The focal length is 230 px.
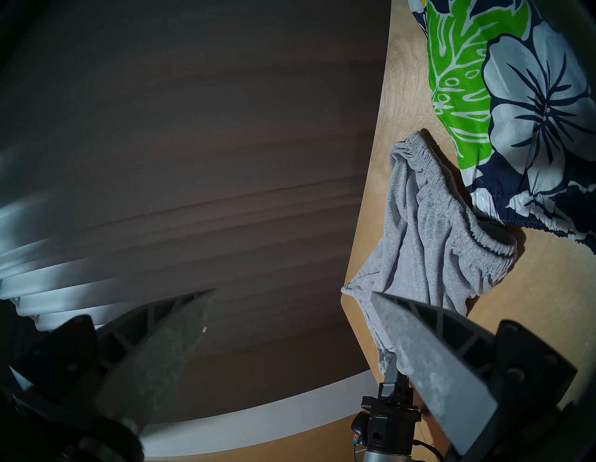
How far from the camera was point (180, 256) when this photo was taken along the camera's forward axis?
1.090 metres

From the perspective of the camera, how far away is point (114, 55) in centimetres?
50.0

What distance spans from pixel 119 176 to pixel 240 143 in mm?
467

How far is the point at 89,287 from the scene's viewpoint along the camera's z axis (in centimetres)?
105.9

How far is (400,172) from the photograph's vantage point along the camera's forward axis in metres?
0.270

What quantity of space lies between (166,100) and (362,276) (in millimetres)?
768

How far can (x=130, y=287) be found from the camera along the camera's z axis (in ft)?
3.727

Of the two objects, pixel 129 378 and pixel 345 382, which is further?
pixel 345 382

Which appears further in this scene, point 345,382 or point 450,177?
point 345,382

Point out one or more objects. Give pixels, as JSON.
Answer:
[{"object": "floral shorts", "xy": [532, 113]}]

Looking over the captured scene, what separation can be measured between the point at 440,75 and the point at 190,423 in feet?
5.681

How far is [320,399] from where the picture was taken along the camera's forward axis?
1.220 metres

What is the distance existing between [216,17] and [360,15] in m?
0.447

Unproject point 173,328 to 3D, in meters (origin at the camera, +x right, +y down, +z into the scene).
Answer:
(-0.043, 0.035, 0.075)

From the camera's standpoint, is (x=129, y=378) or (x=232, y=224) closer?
(x=129, y=378)

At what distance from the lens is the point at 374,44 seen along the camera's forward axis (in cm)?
68.3

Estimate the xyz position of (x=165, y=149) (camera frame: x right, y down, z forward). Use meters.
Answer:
(-0.455, -0.281, 0.752)

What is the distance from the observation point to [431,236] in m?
0.220
